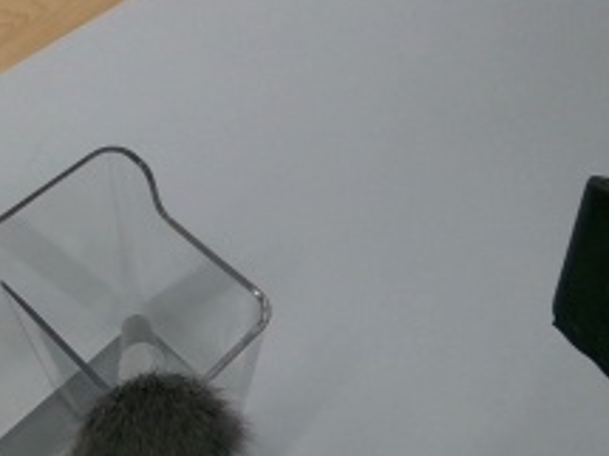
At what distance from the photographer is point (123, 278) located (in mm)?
197

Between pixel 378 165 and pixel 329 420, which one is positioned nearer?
pixel 329 420

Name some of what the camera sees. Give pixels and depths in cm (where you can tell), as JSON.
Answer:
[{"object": "fluffy brush", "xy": [157, 451], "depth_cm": 8.9}, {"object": "clear organiser", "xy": [92, 383]}, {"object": "clear plastic organizer", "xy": [92, 341]}, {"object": "white desk", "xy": [474, 86], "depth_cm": 34.7}]

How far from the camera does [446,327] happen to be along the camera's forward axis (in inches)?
10.18

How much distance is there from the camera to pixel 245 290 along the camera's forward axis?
0.156 m

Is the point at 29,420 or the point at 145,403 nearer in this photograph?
the point at 145,403

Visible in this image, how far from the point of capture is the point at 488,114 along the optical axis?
0.336 meters

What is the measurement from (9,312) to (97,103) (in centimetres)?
16.5

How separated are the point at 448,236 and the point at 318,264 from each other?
0.062m

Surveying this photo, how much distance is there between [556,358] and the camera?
0.847 feet

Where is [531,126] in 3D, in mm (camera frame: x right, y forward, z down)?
(115, 336, -52)

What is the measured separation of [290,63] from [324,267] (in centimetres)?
12.9

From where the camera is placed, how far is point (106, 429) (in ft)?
0.288

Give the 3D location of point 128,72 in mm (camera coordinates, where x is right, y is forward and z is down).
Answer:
(-93, 319, -82)

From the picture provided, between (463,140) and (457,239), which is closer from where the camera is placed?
(457,239)

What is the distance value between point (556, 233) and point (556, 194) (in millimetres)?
24

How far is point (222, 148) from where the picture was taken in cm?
29.7

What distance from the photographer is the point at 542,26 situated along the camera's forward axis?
38.6cm
